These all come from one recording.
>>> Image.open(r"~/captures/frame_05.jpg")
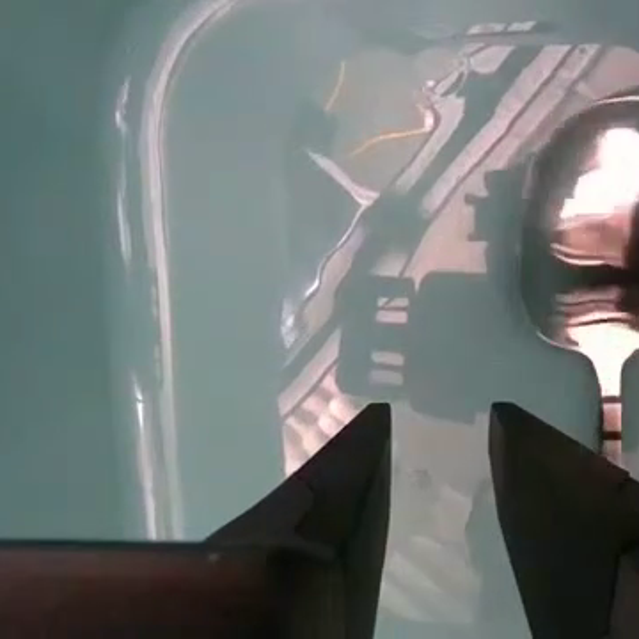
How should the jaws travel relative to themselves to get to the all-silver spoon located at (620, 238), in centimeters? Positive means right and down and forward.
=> +3.6, -3.3, +1.4
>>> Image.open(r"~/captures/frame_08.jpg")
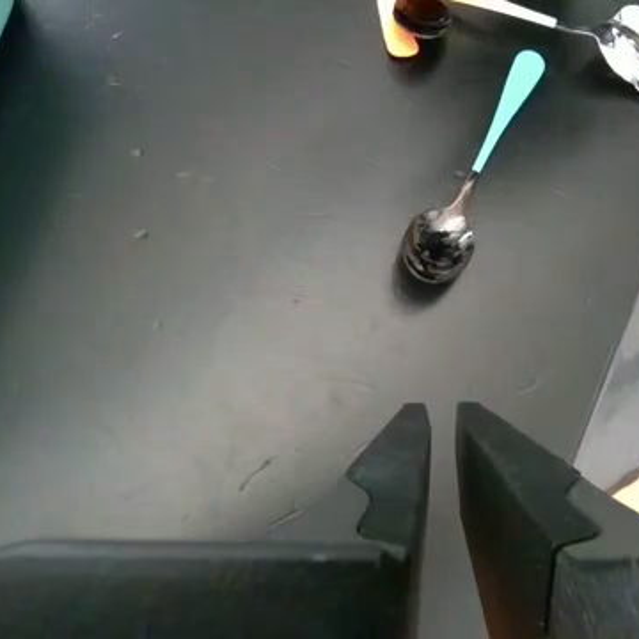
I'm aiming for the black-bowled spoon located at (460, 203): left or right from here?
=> right
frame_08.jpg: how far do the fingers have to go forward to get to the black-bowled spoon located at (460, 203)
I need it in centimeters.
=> 20.4
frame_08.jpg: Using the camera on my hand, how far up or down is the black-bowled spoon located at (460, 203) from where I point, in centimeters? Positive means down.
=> -1.3
